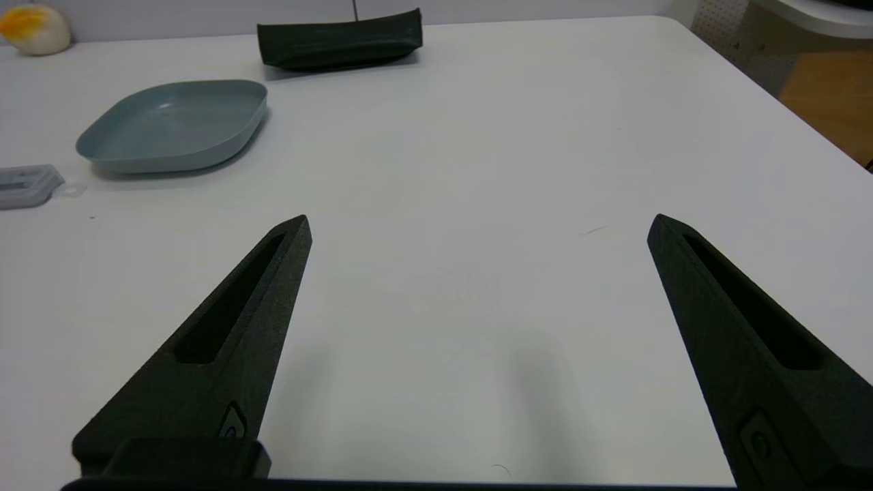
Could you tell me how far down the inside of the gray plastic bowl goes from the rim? 2.0 cm.
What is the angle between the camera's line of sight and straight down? 47°.
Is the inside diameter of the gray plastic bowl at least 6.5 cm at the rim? Yes.
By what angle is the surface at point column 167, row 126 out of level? 8°.
